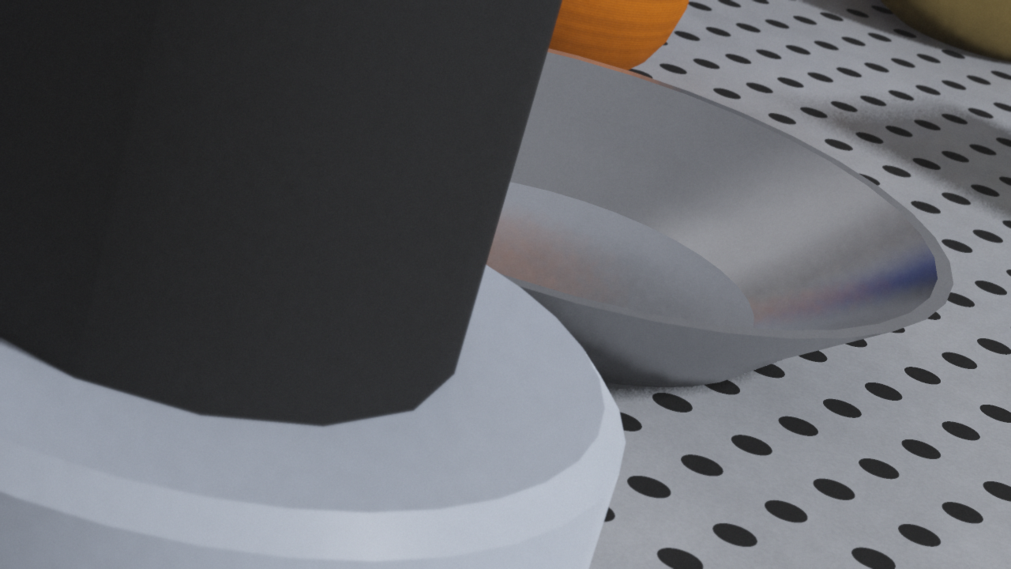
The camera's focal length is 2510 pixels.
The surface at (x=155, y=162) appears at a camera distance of 28.7cm.
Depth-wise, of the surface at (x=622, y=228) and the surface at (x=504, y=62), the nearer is the surface at (x=504, y=62).
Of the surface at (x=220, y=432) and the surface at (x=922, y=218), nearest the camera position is the surface at (x=220, y=432).
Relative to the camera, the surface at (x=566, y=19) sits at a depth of 56.8cm.
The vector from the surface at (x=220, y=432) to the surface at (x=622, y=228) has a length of 21.3cm.
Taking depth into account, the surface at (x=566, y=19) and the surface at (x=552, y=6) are 26.2cm apart.
